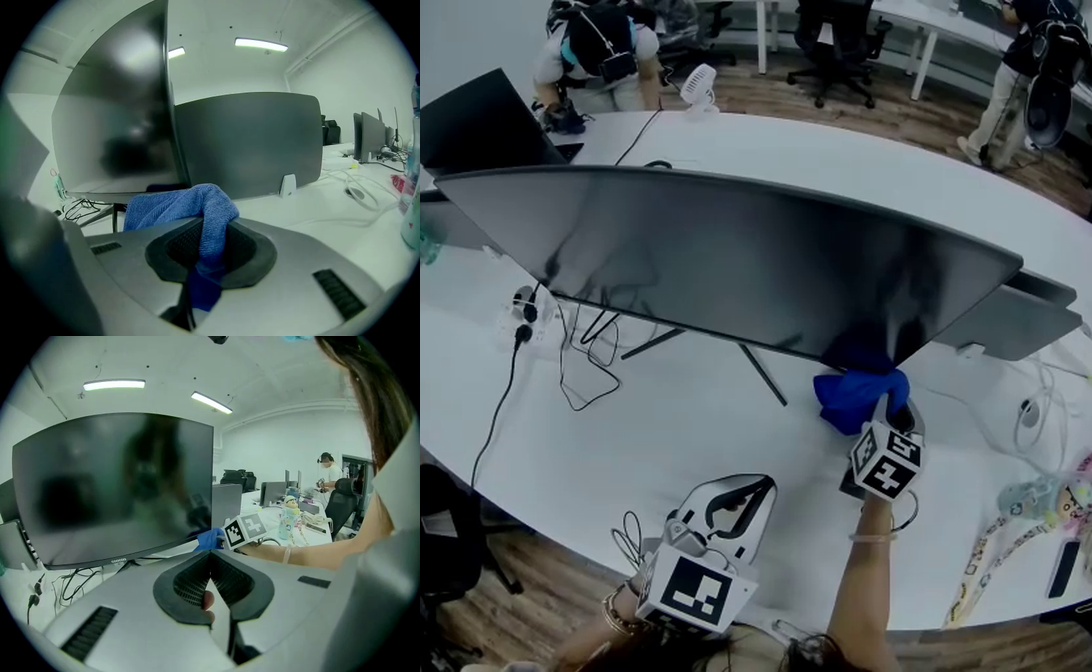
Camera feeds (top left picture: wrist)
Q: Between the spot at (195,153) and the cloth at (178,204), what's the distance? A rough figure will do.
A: about 13 cm
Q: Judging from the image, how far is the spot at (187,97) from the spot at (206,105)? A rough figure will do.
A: about 308 cm
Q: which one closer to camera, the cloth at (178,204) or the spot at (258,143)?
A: the cloth at (178,204)
